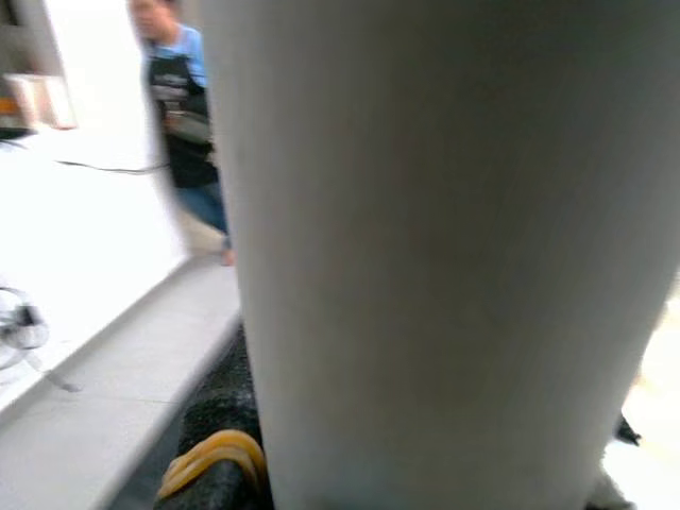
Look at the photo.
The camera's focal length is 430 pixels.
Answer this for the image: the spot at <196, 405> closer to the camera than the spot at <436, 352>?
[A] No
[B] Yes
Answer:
[A]
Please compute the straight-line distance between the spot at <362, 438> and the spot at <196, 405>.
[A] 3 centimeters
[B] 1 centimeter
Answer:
[A]
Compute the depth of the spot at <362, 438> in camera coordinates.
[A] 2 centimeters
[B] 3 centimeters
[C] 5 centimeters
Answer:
[C]
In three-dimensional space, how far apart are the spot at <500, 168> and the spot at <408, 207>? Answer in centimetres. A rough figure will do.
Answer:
1 centimeter
